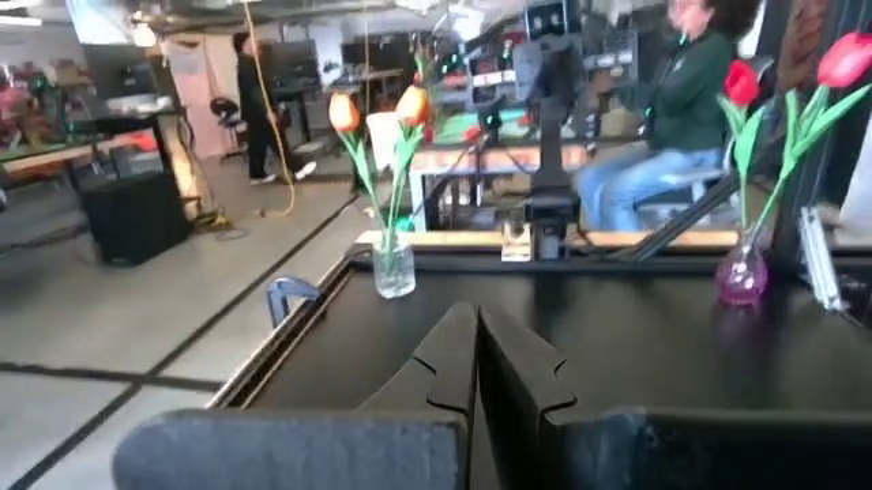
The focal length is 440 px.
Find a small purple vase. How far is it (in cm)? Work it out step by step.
Position in the image: (743, 272)
Edge pixels: (741, 234), (741, 305)
Size in the image = 305 − 234 = 71 px
Actual size ≈ 10.0 cm
Depth = focal length × actual size ÷ size in the image = 440 × 10.0 ÷ 71 = 62.0 cm
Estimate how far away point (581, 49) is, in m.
0.467
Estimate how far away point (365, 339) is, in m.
0.612
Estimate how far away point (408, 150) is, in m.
0.598
